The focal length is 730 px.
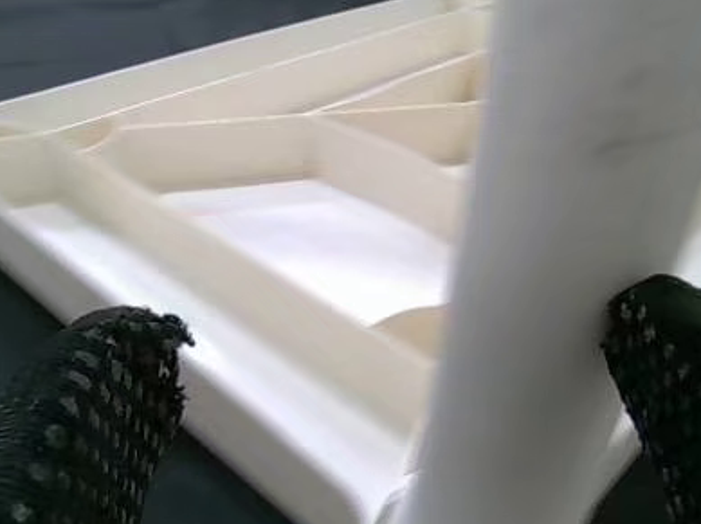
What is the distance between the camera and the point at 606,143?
0.09m

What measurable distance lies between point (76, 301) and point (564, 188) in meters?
0.18

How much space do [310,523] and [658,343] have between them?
4.66 inches

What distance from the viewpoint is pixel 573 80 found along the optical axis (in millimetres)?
91

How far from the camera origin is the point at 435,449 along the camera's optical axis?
12.6 cm

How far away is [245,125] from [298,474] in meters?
0.19

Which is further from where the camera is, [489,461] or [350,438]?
[350,438]

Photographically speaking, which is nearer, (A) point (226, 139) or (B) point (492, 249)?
(B) point (492, 249)

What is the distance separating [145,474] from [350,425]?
0.13m

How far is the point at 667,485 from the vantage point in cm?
8.4

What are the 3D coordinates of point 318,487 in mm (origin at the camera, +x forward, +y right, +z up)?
(169, -8, -53)

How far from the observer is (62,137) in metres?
0.31

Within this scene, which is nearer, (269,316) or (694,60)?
(694,60)

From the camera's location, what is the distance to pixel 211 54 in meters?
0.38

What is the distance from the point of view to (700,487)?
7.6cm

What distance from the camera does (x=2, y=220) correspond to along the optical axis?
259 millimetres

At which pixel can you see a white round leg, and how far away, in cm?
(575,215), 9.7 cm

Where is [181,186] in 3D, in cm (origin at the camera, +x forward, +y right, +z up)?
(31.7, -7.3, 3.3)
